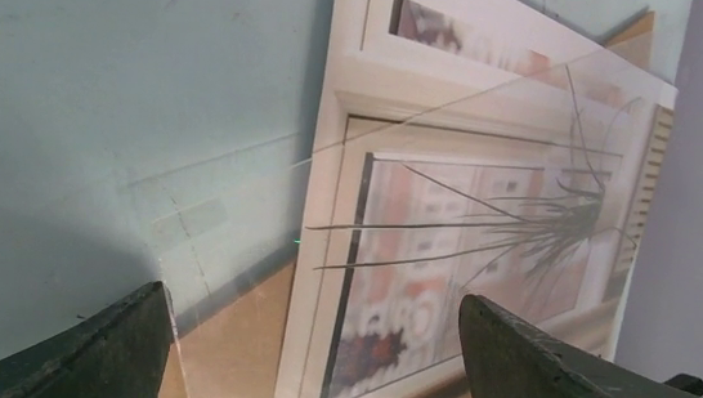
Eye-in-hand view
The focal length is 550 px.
- which one is more distant the surface at (686,169) or the surface at (157,293)
- The surface at (686,169)
- Which is more close to camera, the surface at (520,13) or the surface at (142,219)?
- The surface at (142,219)
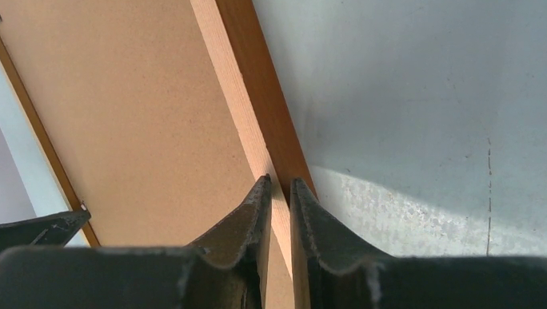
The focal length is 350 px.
- which one is more distant the surface at (253,77) or the surface at (515,174)
- The surface at (253,77)
- Which is more close to camera, the surface at (131,237) or the surface at (235,13)?
- The surface at (235,13)
